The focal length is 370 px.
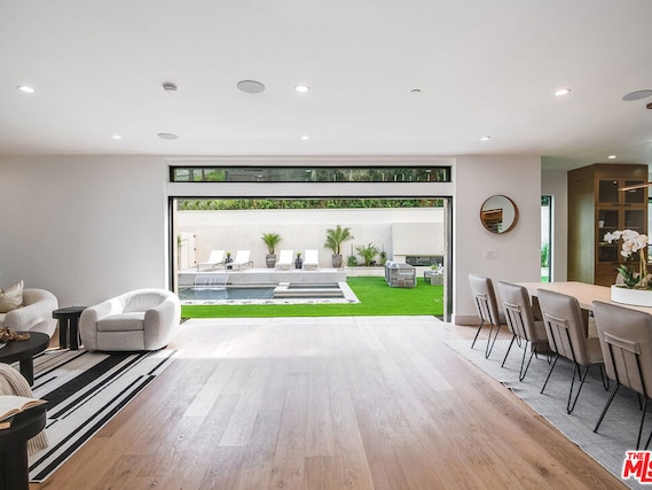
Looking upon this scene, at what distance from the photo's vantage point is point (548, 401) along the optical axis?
2.94 meters

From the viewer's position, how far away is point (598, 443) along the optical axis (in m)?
2.33

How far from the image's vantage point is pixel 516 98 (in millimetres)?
3294

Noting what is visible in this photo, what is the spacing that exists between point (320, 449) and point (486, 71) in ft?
9.33

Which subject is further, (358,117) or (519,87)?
(358,117)

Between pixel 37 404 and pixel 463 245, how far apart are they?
16.9 ft

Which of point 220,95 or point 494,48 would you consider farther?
point 220,95

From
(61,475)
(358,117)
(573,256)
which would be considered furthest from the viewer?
(573,256)

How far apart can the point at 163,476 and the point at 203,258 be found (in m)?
11.8

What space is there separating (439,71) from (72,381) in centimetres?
406

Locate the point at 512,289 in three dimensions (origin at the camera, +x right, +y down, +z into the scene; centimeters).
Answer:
(171, 41, 345)

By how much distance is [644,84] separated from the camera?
3.03 m

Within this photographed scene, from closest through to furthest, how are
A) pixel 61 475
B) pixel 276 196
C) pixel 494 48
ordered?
1. pixel 61 475
2. pixel 494 48
3. pixel 276 196

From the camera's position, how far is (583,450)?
2262 millimetres

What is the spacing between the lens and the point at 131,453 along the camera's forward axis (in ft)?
7.11

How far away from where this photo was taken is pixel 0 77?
2.65m

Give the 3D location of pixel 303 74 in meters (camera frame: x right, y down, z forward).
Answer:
(-0.17, -1.27, 2.73)

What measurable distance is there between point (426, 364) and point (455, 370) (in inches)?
11.0

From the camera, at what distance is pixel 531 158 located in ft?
18.1

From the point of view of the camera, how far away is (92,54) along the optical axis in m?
2.38

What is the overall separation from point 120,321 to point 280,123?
9.28 ft

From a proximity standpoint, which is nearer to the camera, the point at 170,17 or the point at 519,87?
the point at 170,17

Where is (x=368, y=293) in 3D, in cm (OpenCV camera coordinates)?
(101, 116, 893)
